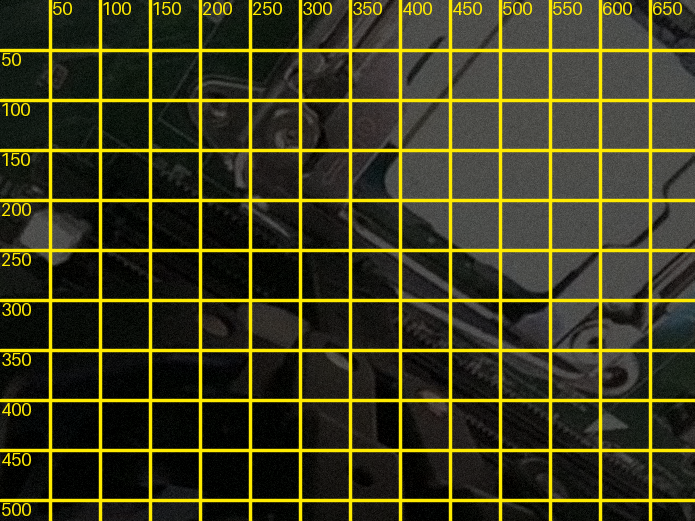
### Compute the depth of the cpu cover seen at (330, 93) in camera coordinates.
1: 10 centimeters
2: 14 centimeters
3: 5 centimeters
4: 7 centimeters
2

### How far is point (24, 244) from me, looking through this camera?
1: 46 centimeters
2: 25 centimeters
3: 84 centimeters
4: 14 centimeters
4

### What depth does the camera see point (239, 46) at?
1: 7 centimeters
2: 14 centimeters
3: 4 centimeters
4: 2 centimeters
2

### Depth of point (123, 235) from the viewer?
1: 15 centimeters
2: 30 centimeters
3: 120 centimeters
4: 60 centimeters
1

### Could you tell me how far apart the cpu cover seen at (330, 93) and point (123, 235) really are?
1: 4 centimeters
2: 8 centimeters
1

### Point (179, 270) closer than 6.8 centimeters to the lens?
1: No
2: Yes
1

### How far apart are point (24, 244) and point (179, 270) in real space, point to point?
3 centimeters

